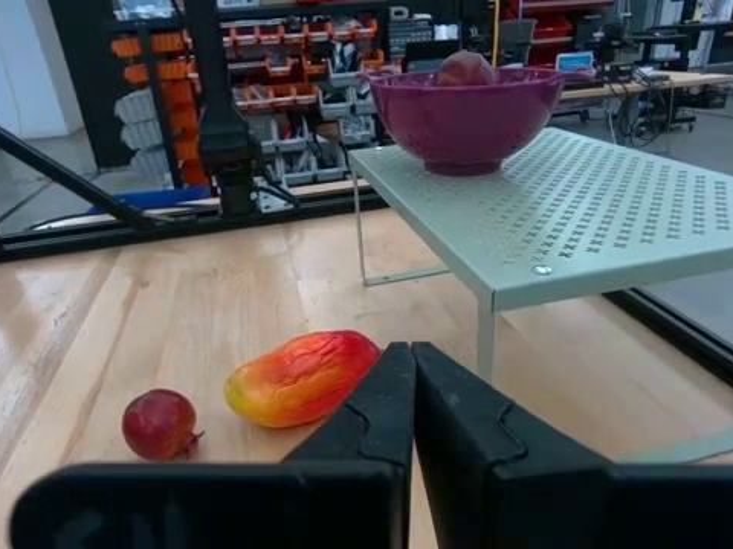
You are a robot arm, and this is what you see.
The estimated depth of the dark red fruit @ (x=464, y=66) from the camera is 36.6 cm.
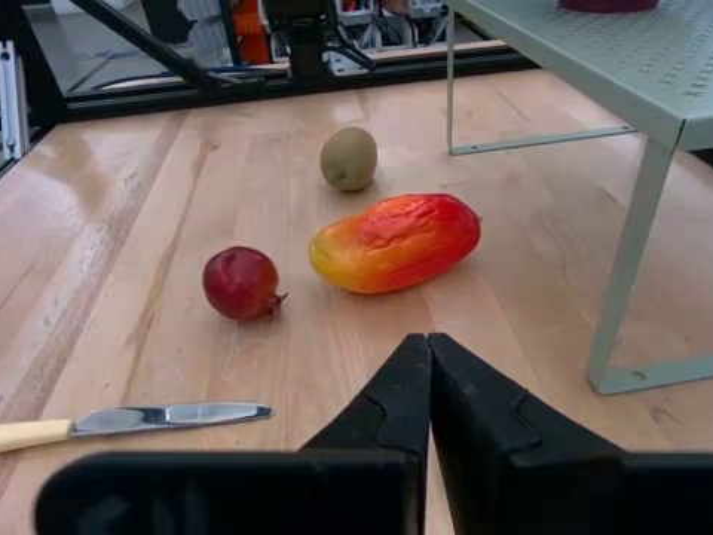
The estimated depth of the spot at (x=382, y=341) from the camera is 30.4 cm.
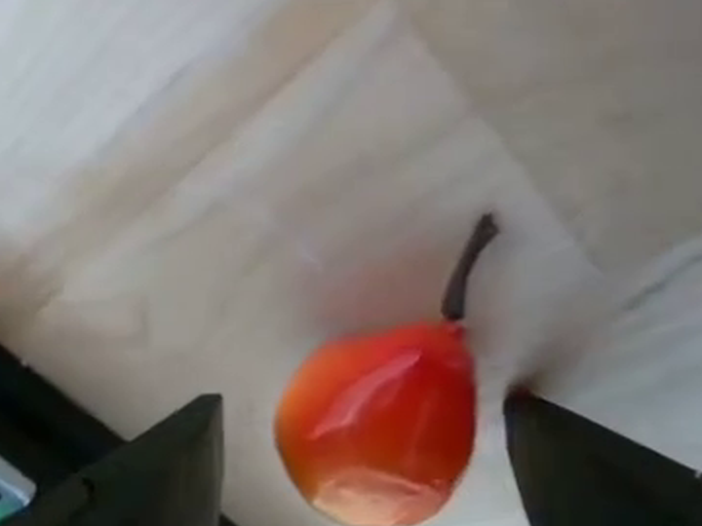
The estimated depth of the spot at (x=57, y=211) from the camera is 9.1 cm.
